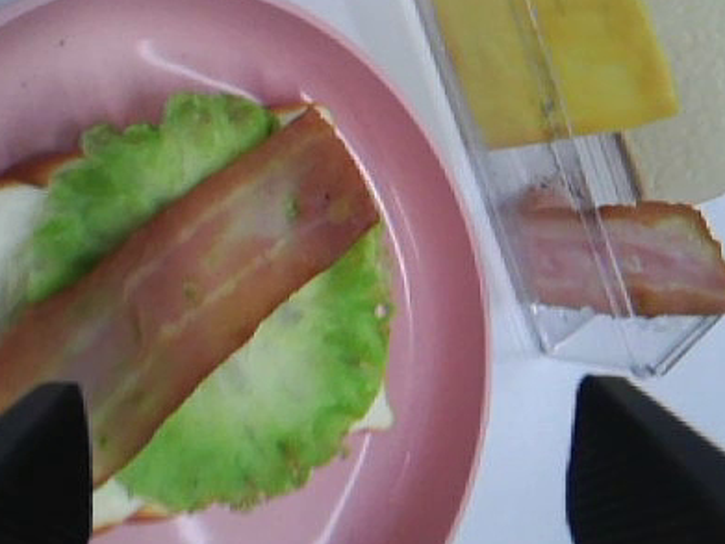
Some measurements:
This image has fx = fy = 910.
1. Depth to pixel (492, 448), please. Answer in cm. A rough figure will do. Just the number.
37
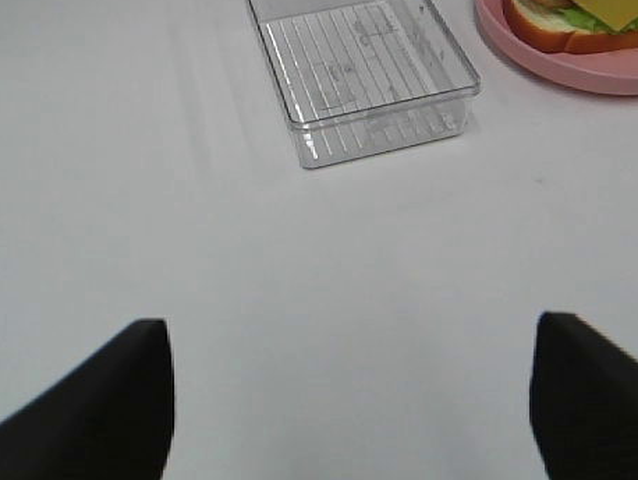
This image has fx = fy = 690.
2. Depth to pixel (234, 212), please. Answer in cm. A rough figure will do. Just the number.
45
